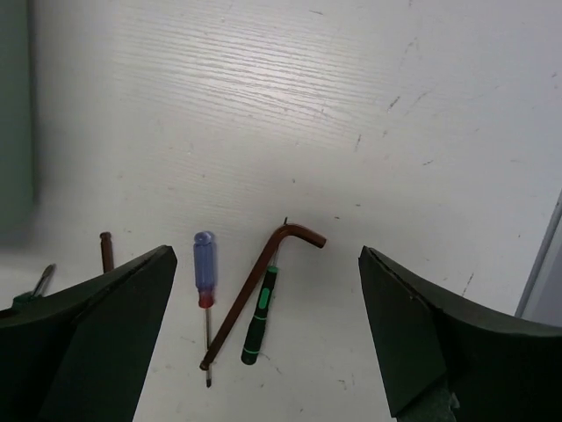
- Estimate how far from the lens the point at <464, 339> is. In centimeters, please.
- approx. 6.7 cm
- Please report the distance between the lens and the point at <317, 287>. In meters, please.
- approx. 0.334 m
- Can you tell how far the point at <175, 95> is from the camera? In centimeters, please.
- approx. 29.6 cm
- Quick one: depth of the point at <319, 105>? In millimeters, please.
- approx. 294 mm
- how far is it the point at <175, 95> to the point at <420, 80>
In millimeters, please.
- approx. 209 mm
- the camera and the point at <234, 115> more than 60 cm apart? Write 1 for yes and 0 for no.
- 0
